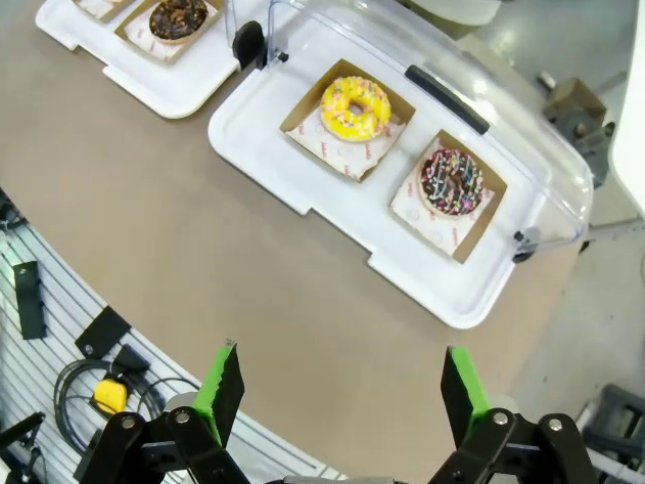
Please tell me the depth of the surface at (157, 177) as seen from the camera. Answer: 18 inches.
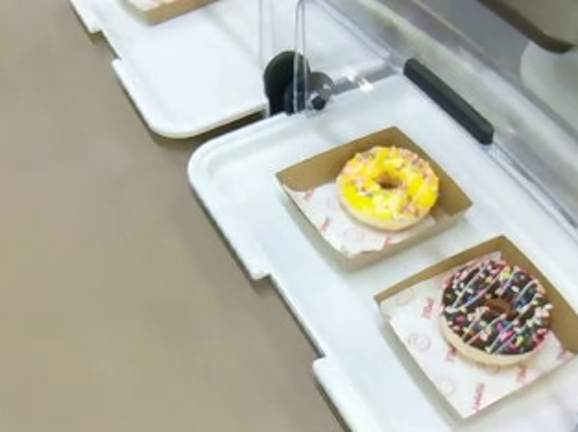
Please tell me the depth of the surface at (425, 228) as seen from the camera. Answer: 24 inches.
